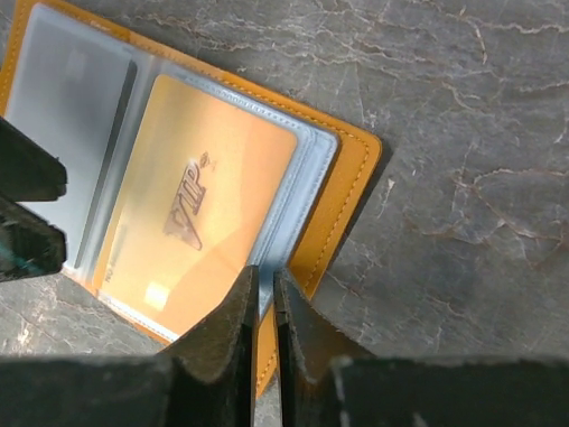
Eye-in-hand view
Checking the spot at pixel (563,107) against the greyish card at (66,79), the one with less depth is the spot at pixel (563,107).
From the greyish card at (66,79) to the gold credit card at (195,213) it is 77mm.
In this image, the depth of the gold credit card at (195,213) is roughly 159mm.
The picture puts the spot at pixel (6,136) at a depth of 135mm.
